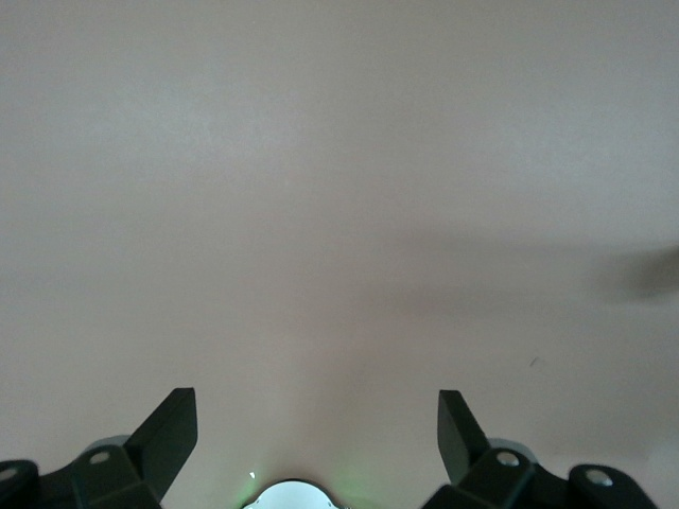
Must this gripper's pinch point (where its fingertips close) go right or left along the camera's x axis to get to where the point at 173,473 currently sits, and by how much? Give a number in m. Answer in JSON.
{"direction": "left", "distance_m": 0.044}

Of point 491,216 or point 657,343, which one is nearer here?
point 491,216

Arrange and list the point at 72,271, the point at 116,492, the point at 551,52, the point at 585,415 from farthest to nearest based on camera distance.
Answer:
the point at 585,415, the point at 72,271, the point at 551,52, the point at 116,492

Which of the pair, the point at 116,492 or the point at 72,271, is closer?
the point at 116,492

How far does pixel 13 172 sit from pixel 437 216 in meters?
0.644

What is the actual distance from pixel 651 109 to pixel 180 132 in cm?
70.0

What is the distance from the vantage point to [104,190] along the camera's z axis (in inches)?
24.34

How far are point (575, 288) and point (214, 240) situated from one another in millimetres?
581

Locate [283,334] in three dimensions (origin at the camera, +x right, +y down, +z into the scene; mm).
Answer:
(-96, 123, 670)

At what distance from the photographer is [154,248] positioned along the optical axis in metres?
0.637

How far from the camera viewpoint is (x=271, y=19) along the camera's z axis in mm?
574

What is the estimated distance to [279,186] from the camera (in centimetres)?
62.1

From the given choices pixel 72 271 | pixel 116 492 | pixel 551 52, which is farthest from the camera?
pixel 72 271

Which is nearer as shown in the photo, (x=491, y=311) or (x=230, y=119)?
(x=230, y=119)

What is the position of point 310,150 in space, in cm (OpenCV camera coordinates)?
(-4.8, -16.2, 61.1)

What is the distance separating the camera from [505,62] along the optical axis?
59.0 centimetres

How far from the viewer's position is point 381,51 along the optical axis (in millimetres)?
585

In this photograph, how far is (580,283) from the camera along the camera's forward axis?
660mm

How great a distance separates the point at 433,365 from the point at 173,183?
50.4cm

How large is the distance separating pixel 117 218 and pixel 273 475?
507 millimetres

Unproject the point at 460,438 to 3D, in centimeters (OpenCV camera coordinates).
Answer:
(3.5, 5.3, 12.0)

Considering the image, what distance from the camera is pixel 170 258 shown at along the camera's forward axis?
64.1cm

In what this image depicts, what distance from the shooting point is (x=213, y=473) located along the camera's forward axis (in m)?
0.721

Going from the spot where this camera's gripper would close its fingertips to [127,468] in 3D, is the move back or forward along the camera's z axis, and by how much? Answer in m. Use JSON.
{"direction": "back", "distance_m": 0.063}

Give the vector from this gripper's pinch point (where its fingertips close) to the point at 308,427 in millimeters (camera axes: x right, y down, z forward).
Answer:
(-49, 228, 540)

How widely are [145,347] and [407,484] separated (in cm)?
51.3

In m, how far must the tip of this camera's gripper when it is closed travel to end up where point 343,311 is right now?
0.499
